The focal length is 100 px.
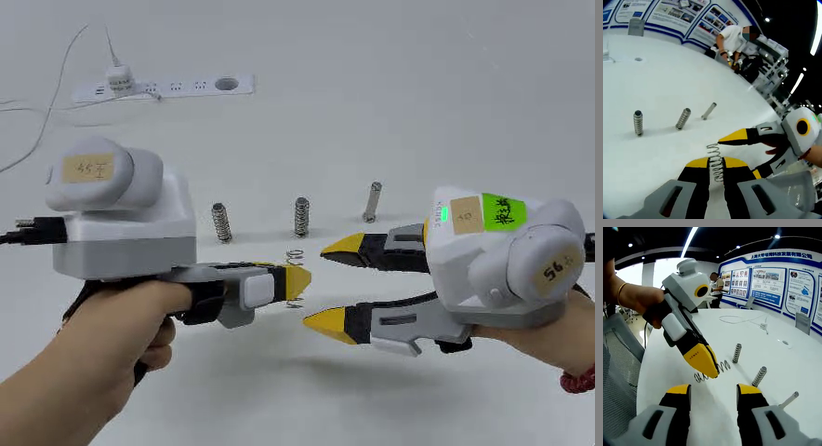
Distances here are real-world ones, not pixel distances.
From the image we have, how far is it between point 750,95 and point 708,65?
477 mm

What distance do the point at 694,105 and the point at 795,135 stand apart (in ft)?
0.890

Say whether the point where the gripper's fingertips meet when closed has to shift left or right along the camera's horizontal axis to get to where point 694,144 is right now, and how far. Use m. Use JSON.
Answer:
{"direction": "left", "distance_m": 0.046}

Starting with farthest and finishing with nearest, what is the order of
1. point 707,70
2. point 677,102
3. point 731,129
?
point 707,70, point 731,129, point 677,102

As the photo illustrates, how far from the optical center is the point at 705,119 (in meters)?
0.277

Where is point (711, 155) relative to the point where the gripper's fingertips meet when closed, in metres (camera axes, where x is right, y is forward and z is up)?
(-0.008, 0.089, -0.042)

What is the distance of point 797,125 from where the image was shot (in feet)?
0.377

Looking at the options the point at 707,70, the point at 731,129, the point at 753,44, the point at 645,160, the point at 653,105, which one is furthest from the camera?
the point at 753,44

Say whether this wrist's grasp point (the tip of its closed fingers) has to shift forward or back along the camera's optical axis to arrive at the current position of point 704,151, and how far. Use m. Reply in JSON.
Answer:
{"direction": "forward", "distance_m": 0.086}

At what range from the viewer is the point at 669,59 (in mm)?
434

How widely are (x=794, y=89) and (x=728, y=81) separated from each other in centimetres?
590.6

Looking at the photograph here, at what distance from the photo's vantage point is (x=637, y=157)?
0.111 metres

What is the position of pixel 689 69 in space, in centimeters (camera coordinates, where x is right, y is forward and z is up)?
(-12.2, 47.4, 21.2)

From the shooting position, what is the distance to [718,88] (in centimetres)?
50.9

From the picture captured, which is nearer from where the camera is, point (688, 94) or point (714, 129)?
point (714, 129)

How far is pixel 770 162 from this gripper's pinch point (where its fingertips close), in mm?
89

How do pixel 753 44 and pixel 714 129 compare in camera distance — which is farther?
pixel 753 44

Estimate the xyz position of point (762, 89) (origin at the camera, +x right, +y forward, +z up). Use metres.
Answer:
(1.633, 2.866, 0.682)

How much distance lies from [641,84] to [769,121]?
83.8 centimetres

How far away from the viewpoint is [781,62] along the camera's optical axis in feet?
6.399

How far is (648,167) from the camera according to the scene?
0.112 m

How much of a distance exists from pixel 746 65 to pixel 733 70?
0.972 metres

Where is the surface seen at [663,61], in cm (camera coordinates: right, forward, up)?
(-23.4, 37.9, 22.8)

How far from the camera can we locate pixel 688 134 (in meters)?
0.210

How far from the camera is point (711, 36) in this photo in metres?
1.911

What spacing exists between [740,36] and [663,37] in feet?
4.856

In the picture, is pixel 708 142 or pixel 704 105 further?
pixel 704 105
